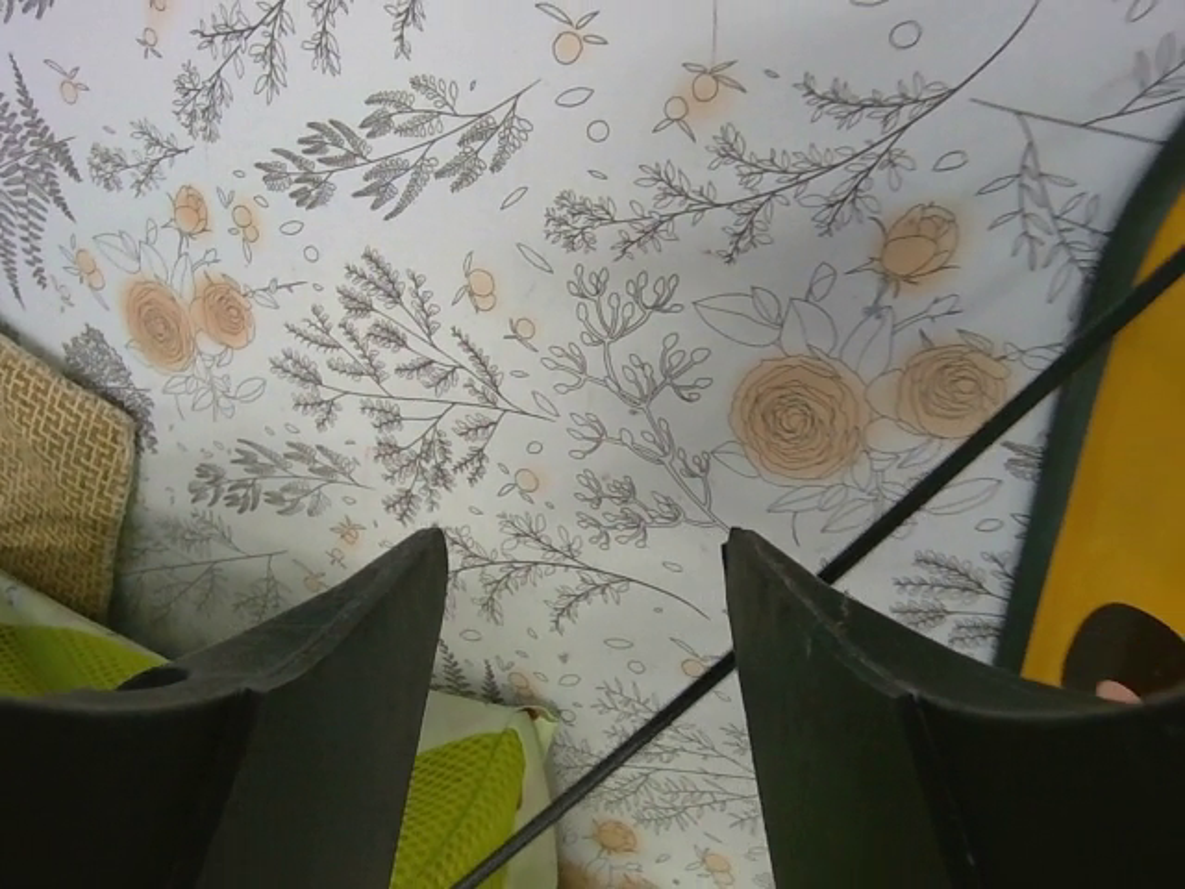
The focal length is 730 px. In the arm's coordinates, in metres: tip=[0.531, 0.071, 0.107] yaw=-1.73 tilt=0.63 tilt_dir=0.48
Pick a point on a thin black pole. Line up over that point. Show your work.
Thin black pole: pixel (1097, 334)
Where the gripper would land: (701, 419)
Error right in the picture ≈ 0.095 m
Error up in the picture ≈ 0.037 m
Picture right, in the arm's axes = (cos(yaw), sin(yaw)) = (cos(-1.73), sin(-1.73)) = (-0.159, -0.987)
Picture up, in the arm's axes = (-sin(yaw), cos(yaw)) = (0.987, -0.159)
Move = error right * picture right + error up * picture up = 0.095 * (-0.159, -0.987) + 0.037 * (0.987, -0.159) = (0.021, -0.100) m
Target = tip + move = (0.531, 0.071) + (0.021, -0.100) = (0.552, -0.029) m
Distance to move = sqrt(0.021^2 + (-0.100)^2) = 0.102 m
Lined up before the move (within 0.02 m)? 0.102 >= 0.02, so no
